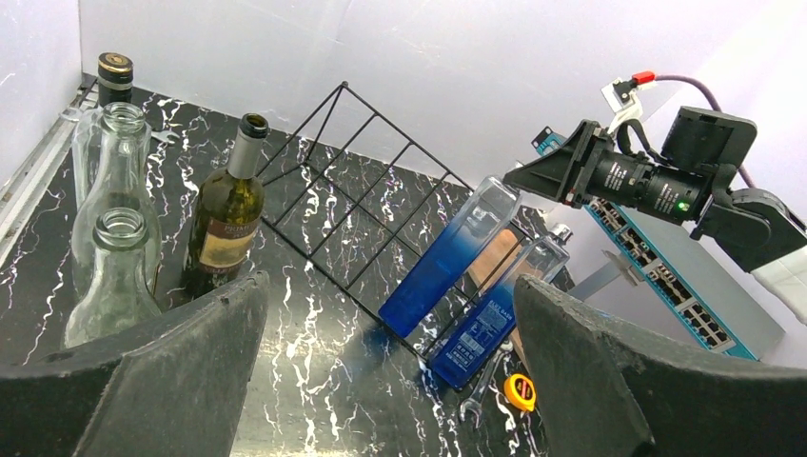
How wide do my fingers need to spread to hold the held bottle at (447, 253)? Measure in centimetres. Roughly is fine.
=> 6 centimetres.
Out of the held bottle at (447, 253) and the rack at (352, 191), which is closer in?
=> The held bottle.
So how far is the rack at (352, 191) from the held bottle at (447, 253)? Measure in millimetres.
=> 364 millimetres.
